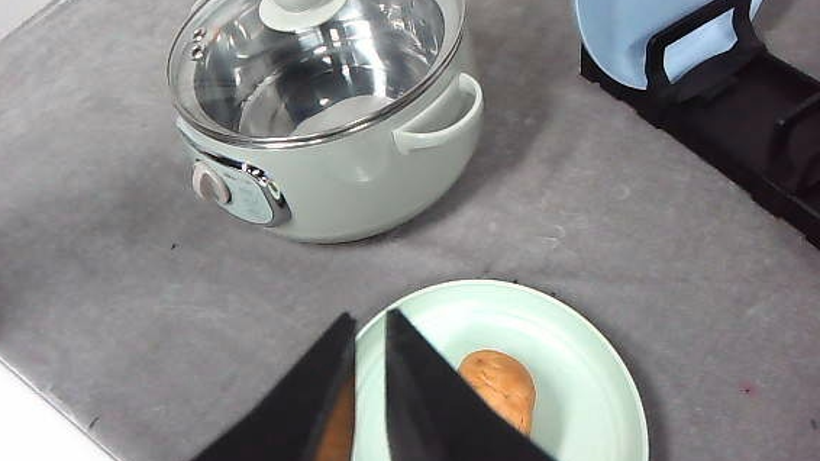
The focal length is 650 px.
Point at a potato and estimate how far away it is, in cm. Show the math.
Position in the image: (499, 389)
Edges: (472, 352), (533, 413)
Size in pixels = √((533 − 472)² + (413 − 352)²) = 86 px
True size ≈ 5.1 cm
Distance from the camera = focal length × true size ÷ size in pixels = 650 × 5.1 ÷ 86 = 38.5 cm
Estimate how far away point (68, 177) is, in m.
0.68
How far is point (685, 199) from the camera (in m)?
0.51
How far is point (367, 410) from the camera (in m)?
0.44
